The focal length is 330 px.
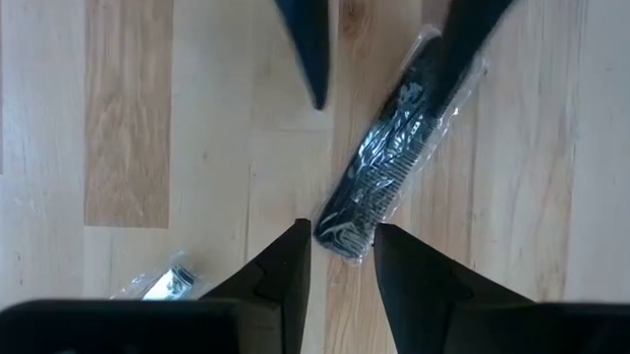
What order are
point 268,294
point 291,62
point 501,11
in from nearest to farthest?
point 268,294
point 501,11
point 291,62

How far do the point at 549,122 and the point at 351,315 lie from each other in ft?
0.49

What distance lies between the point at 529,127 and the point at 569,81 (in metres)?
0.03

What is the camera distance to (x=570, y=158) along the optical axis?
179 mm

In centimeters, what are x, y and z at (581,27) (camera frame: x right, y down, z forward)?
(14.2, -7.9, 17.6)

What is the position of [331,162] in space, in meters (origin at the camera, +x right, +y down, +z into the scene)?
(0.009, -0.008, 0.179)

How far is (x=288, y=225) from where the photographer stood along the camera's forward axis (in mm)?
180

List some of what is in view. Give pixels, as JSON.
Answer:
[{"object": "clear wrapper", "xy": [393, 156]}]

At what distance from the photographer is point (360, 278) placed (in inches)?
7.15

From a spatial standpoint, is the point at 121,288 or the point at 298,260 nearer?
the point at 298,260

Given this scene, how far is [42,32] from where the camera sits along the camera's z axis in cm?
17.4

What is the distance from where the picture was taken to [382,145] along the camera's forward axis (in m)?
0.18

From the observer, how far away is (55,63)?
0.572ft

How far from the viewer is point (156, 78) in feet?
0.58

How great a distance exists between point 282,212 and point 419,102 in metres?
0.09

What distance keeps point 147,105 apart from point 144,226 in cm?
6.6

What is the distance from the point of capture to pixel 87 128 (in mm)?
176
